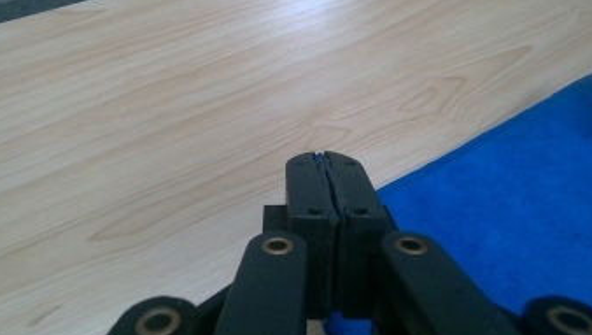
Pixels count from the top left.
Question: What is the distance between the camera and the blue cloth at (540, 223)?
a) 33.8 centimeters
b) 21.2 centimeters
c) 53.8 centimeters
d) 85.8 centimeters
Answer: b

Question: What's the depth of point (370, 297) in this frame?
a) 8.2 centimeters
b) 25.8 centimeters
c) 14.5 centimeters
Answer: a

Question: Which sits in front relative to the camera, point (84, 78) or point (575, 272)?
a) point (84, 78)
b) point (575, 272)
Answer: b

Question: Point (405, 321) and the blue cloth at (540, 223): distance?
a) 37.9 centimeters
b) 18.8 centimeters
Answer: b

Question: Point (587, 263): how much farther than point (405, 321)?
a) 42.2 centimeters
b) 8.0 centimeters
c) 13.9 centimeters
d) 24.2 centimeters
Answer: c

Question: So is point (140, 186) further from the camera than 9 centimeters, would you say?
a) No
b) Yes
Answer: b

